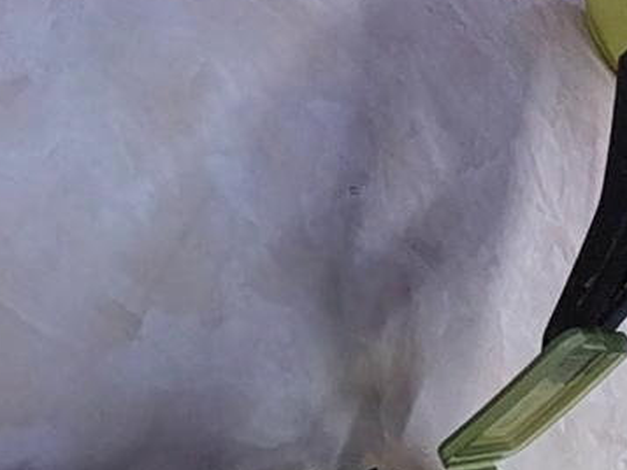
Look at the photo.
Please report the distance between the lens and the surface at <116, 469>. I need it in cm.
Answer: About 10.1 centimeters.
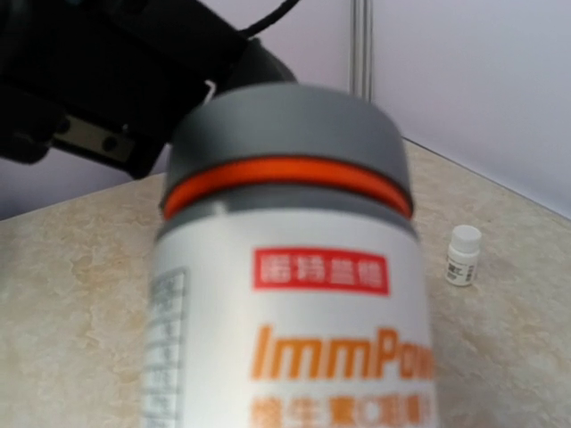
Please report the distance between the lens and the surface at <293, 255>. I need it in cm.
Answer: About 6.0 centimeters.
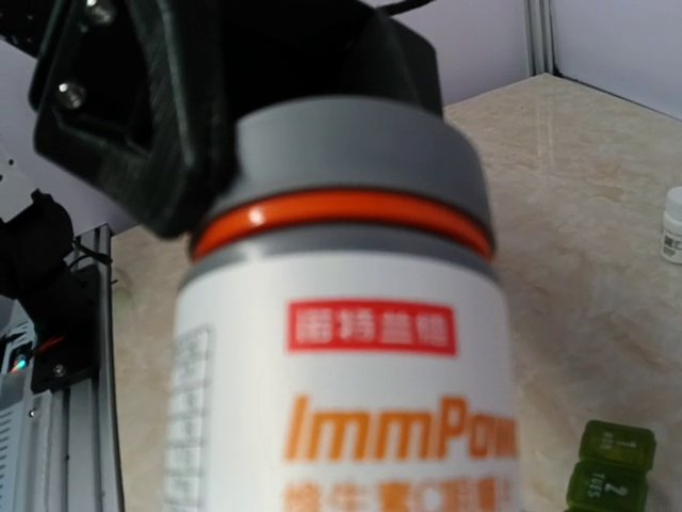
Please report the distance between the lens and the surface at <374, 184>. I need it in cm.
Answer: About 6.6 centimeters.
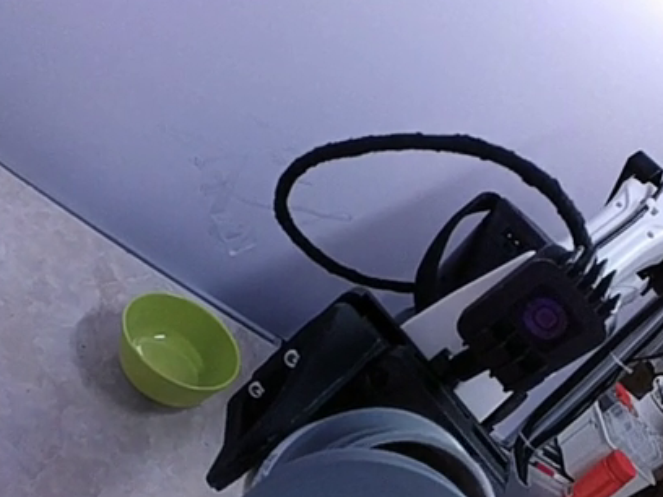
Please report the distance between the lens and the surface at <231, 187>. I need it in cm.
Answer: About 66.9 centimeters.
